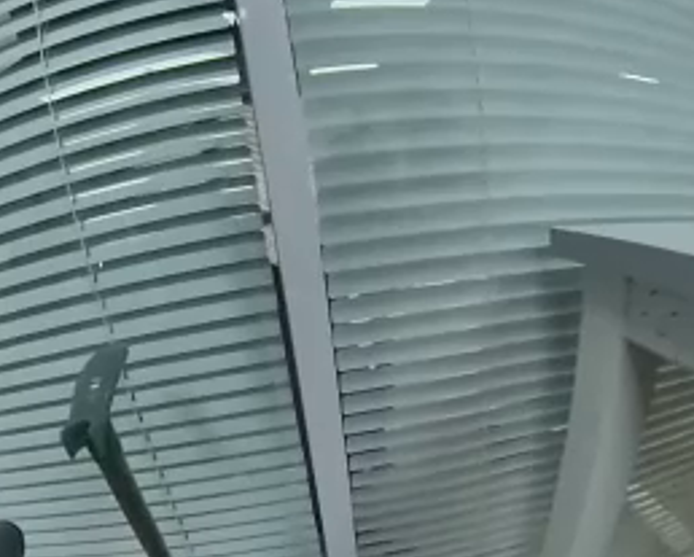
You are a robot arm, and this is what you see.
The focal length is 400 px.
The point at 168,138 is how far from the handle at 119,466? Tell me briefly.
Answer: approx 24 cm
Which is the closer of the two, the handle at 119,466 or the point at 168,138? Answer in a sentence.
Answer: It's the handle at 119,466.
How far is the point at 399,87 from where the picture was taken? Tell me briefly.
Answer: Looks like 31 cm.
The point at 254,493 or the point at 638,337, which one's closer? Tell me briefly.
Answer: The point at 638,337, by the look of it.
The point at 367,367 from the point at 189,509, distance? Tell me briefly.
Answer: Straight line: 23 cm.
Please report the distance between the lens and the point at 367,367. Answer in a sentence.
Answer: I'd say 34 cm.
Could you estimate how far the point at 189,509 is from the camera? Answer in a sentence.
Answer: Its depth is about 33 cm.
